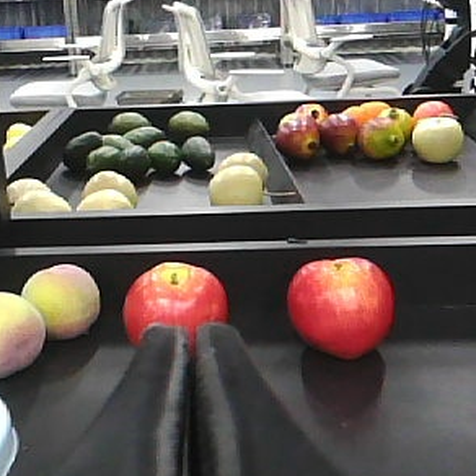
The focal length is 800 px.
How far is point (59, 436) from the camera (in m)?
0.653
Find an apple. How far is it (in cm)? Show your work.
Position in the image: (339, 299)
Edges: (289, 308), (393, 308)
Apparent span = 393 - 289 = 104 px
Physical span ≈ 9.5 cm
Depth = focal length * physical span / apparent span = 800 * 9.5 / 104 = 73.1 cm
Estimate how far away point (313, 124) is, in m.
1.439
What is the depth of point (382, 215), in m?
0.948
